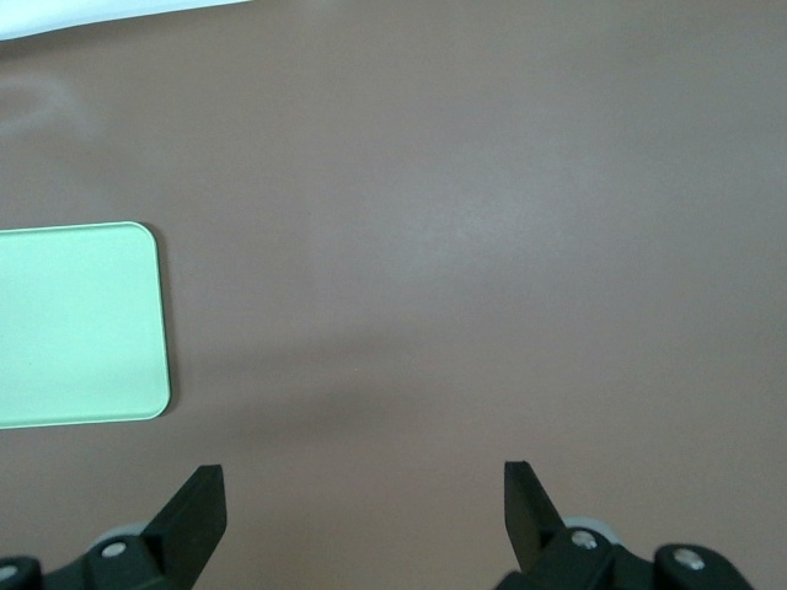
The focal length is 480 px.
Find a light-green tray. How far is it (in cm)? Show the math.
Pixel: (83, 347)
Endpoints: (73, 226), (85, 421)
Size in the image = √((85 - 73)² + (421 - 226)²) = 195 px
Real size ≈ 26.5 cm
Depth = focal length · real size / size in the image = 480 · 26.5 / 195 = 65.2 cm
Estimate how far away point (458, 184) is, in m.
0.63
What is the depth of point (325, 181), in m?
0.63
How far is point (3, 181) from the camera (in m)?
0.63
